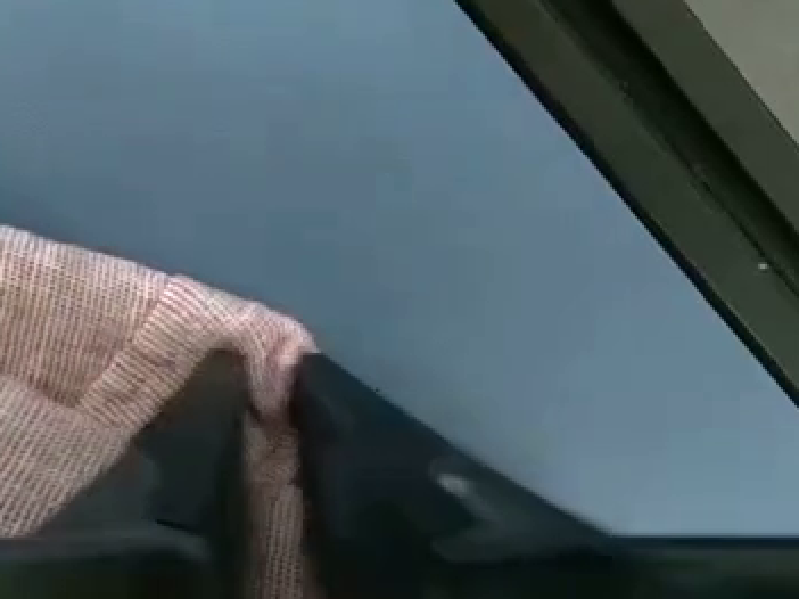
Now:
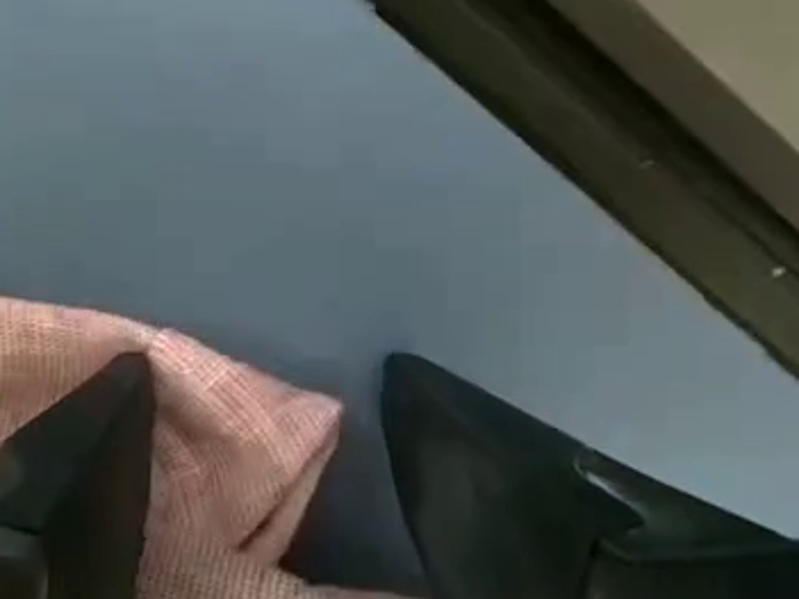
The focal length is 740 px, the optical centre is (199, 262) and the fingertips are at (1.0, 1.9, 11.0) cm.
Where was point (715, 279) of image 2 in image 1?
[707, 267]
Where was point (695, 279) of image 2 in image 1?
[688, 263]
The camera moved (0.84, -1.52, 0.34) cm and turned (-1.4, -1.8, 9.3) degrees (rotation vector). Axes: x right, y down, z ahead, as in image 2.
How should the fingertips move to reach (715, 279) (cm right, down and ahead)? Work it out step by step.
Match in image 1: (707, 267)
Lens distortion: small
Without the rotation = (707, 267) rotated by (1.4, 1.8, -9.3) degrees = (735, 163)
Shift in y = 163 - 279 = -116 px
Pixels from centre = 163 - 262 = -99 px
Depth = (focal length · move down - pixels from centre · move ahead) / shift = (740 · (-1.52) - (-99) · 0.34) / (-116) = (-1124.8 - (-33.66)) / (-116) = -1091.14 / (-116) = 9.4 cm
Right of the camera = (x - centre x) · depth / focal length = (715 - 199) · 9.4 / 740 = 6.6 cm
Down from the camera = (y - centre y) · depth / focal length = (279 - 262) · 9.4 / 740 = 0.2 cm
From the fingertips = (right, down, depth) - fingertips = (6.6, 0.2, 9.4) - (1.0, 1.9, 11.0) = (5.6, -1.7, -1.6) cm
If I closed now, would that point be between the fingertips? no
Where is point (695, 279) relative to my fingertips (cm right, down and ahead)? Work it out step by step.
Match in image 1: (688, 263)
Lens distortion: small
Without the rotation = (688, 263) rotated by (1.4, 1.8, -9.3) degrees = (715, 162)
Shift in y = 162 - 279 = -117 px
Pixels from centre = 162 - 262 = -100 px
Depth = (focal length · move down - pixels from centre · move ahead) / shift = (740 · (-1.52) - (-100) · 0.34) / (-117) = (-1124.8 - (-34)) / (-117) = -1090.8 / (-117) = 9.3 cm
Right of the camera = (x - centre x) · depth / focal length = (695 - 199) · 9.3 / 740 = 6.2 cm
Down from the camera = (y - centre y) · depth / focal length = (279 - 262) · 9.3 / 740 = 0.2 cm
From the fingertips = (right, down, depth) - fingertips = (6.2, 0.2, 9.3) - (1.0, 1.9, 11.0) = (5.2, -1.7, -1.7) cm
If I closed now, would that point be between the fingertips? no
